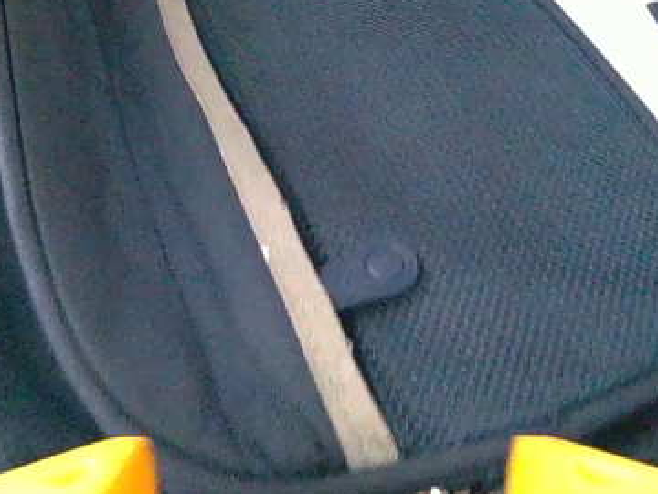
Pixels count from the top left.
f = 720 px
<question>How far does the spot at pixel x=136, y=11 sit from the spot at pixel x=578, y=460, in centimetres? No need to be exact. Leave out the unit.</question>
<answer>15</answer>
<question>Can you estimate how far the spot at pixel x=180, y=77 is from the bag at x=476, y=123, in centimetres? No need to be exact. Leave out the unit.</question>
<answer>7</answer>
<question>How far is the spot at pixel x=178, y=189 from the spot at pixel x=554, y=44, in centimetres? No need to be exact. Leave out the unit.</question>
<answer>11</answer>
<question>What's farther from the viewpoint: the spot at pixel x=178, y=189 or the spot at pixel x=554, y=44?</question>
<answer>spot at pixel x=554, y=44</answer>
